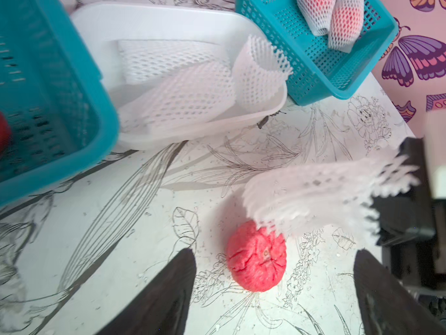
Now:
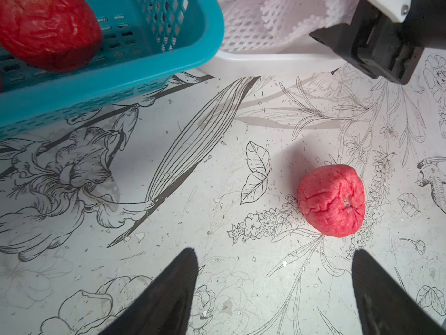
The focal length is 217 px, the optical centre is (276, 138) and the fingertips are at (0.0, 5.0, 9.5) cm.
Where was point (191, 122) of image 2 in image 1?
[112, 199]
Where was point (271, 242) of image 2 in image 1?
[201, 308]
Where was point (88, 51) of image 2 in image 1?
out of view
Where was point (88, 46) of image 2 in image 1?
out of view
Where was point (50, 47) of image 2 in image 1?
out of view
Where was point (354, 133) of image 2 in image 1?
[285, 180]
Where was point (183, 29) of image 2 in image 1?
[88, 127]
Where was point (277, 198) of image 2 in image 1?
[207, 259]
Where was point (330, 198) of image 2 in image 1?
[247, 257]
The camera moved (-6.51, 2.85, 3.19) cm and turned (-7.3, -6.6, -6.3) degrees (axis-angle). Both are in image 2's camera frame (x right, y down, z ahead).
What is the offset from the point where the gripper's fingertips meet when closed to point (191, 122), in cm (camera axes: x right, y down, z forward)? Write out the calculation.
Match in image 1: (112, 199)
Lens distortion: small
With the camera's turn undone = (112, 199) rotated by (7.3, 6.6, 6.3) degrees = (148, 152)
Shift in x = 148 - 191 = -43 px
Pixels from centre = 148 - 276 = -128 px
Depth = (focal length * move right - pixels from centre * move ahead) / shift = (217 * (-6.51) - (-128) * 3.19) / (-43) = (-1412.67 - (-408.32)) / (-43) = -1004.35 / (-43) = 23.4 cm
Right of the camera = (x - centre x) * depth / focal length = (191 - 276) * 23.4 / 217 = -9.2 cm
Down from the camera = (y - centre y) * depth / focal length = (122 - 138) * 23.4 / 217 = -1.7 cm
From the fingertips = (right, down, depth) - fingertips = (-9.2, -1.7, 23.4) - (0.0, 5.0, 9.5) = (-9.2, -6.7, 13.9) cm
If I closed now, would that point be between the fingertips? no
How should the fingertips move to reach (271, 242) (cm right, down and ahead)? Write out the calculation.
Match in image 1: (201, 308)
Lens distortion: small
With the camera's turn undone = (201, 308) rotated by (7.3, 6.6, 6.3) degrees = (218, 256)
Shift in x = 218 - 271 = -53 px
Pixels from centre = 218 - 276 = -58 px
Depth = (focal length * move right - pixels from centre * move ahead) / shift = (217 * (-6.51) - (-58) * 3.19) / (-53) = (-1412.67 - (-185.02)) / (-53) = -1227.65 / (-53) = 23.2 cm
Right of the camera ~ -0.5 cm
Down from the camera ~ 10.4 cm
From the fingertips = (right, down, depth) - fingertips = (-0.5, 10.4, 23.2) - (0.0, 5.0, 9.5) = (-0.5, 5.4, 13.7) cm
If I closed now, would that point be between the fingertips? no
